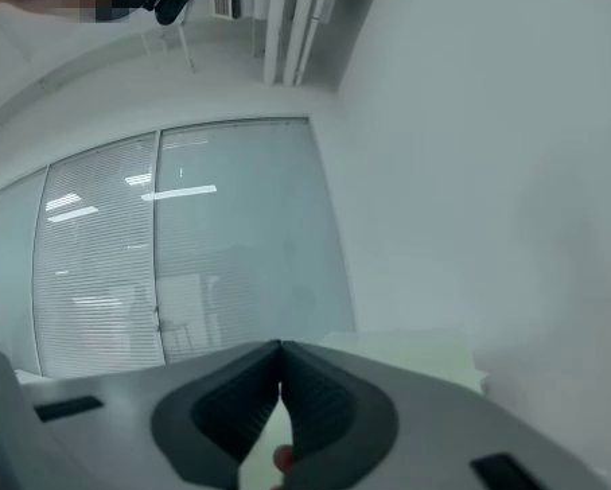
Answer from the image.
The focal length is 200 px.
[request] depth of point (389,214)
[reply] 1106 millimeters
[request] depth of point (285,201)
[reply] 1145 millimeters
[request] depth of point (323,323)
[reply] 1047 millimeters
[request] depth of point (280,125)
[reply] 1259 millimeters
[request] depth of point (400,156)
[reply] 943 millimeters
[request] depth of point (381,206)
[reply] 1168 millimeters
